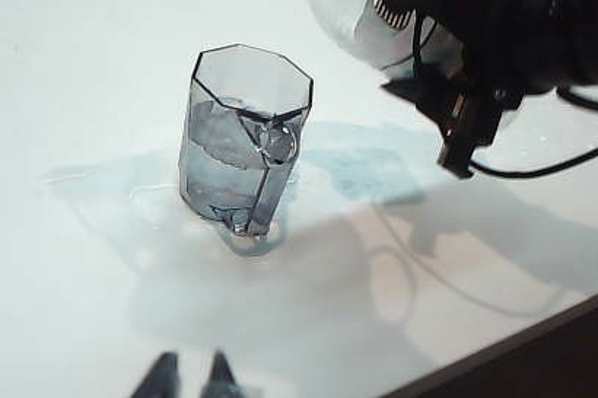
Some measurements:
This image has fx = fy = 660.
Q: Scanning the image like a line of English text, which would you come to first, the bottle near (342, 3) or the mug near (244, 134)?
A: the mug
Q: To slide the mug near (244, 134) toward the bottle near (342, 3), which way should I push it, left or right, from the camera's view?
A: right
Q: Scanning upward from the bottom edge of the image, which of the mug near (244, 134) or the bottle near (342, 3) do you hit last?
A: the bottle
